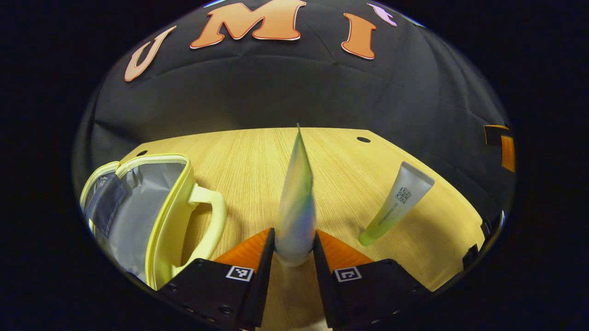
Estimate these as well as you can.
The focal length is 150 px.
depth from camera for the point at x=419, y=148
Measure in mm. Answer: 709 millimetres
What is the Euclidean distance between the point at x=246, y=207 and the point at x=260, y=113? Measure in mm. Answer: 409 millimetres
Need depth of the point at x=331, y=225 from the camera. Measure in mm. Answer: 211 millimetres
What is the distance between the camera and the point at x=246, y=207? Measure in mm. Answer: 245 millimetres
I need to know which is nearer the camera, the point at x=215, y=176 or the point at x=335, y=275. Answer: The point at x=335, y=275
